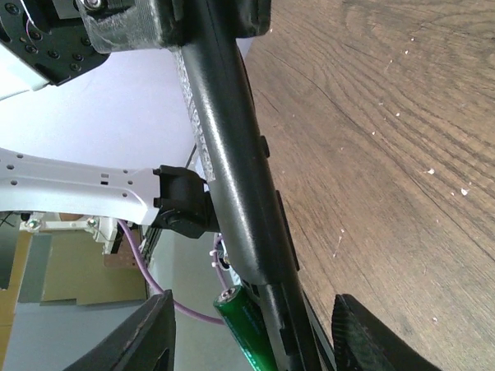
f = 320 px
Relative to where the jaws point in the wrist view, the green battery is 0.2 centimetres up.
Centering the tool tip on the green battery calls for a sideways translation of 0.8 centimetres left.
